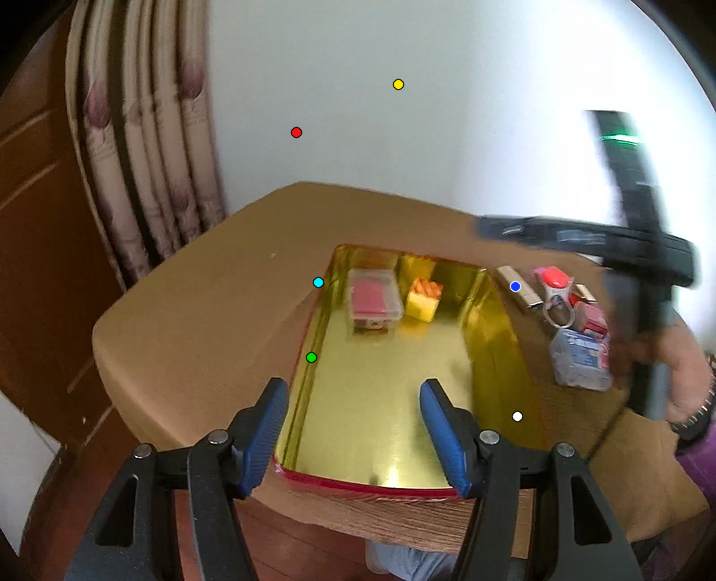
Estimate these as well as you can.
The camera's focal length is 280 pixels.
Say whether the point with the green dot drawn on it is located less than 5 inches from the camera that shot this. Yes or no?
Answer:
no
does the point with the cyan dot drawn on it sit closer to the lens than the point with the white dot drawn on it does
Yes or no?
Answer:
no
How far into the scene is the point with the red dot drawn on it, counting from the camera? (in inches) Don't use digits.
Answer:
twenty-two inches
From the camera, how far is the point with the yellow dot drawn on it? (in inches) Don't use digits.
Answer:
seventeen inches
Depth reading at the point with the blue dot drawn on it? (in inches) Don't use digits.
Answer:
thirteen inches
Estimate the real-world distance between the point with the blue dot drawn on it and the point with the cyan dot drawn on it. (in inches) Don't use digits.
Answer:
eleven inches
